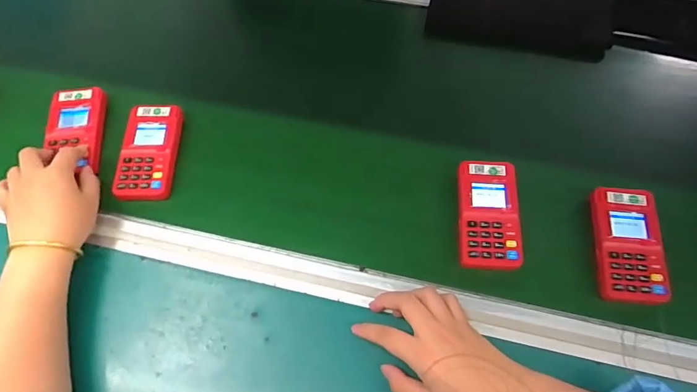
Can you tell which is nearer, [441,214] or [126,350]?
[126,350]

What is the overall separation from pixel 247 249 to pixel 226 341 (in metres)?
0.099

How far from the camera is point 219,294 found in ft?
1.561

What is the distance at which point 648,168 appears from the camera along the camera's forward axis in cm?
72.3

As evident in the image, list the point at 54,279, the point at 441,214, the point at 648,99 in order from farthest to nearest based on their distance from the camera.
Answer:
the point at 648,99 → the point at 441,214 → the point at 54,279

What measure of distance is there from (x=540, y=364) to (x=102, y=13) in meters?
1.688

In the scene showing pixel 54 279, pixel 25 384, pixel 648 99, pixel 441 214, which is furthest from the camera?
pixel 648 99

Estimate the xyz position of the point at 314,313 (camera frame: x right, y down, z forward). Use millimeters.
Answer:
(-34, 119, 464)

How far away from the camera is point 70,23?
1541 millimetres

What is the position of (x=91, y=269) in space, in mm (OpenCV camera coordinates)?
(-273, 79, 487)

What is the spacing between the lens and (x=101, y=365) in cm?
44.3

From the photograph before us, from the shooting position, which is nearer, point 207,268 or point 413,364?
point 413,364

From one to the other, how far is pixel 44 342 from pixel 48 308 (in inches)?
1.24

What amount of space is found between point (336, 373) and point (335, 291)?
8.1 cm

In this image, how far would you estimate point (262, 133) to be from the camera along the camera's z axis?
1.807 feet

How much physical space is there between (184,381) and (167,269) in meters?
0.117

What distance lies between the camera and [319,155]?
53.3 centimetres

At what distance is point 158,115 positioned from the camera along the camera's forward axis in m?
0.559

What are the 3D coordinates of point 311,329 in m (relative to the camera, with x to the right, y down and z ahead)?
(-0.037, 0.133, 0.456)

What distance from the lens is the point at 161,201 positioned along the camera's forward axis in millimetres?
539

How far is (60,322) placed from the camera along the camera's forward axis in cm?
43.9

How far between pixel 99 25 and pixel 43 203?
1.378 metres

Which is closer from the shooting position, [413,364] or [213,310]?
[413,364]
